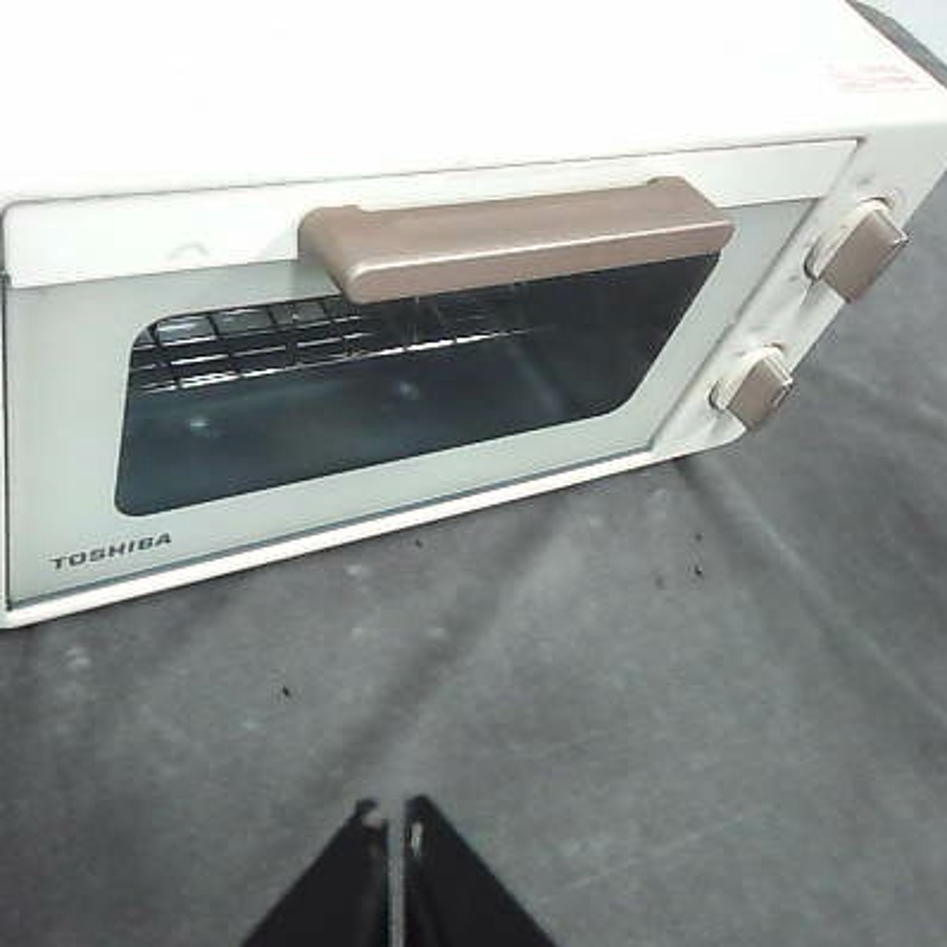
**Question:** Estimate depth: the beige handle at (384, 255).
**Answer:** 271 mm

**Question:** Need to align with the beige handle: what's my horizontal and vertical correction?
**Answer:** 4 mm left / 51 mm up

